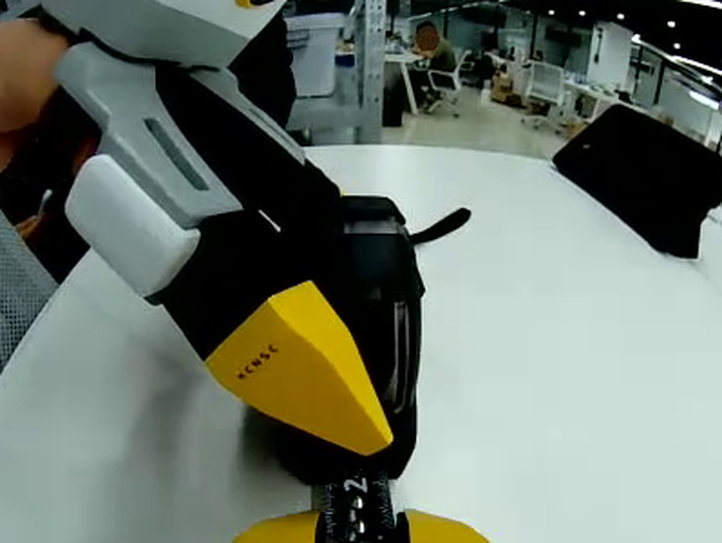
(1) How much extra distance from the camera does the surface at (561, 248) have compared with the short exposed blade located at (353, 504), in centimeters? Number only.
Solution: 18.3
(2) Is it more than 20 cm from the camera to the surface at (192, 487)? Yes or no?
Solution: No
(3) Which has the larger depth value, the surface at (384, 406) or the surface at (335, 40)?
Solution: surface at (335, 40)
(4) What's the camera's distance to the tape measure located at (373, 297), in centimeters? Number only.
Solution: 10.2
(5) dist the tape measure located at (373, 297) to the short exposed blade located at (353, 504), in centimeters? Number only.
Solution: 6.5
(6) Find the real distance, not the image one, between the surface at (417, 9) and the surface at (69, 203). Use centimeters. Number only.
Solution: 598.0
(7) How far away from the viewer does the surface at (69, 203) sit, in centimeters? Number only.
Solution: 6.5
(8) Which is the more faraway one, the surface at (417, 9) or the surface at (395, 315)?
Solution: surface at (417, 9)
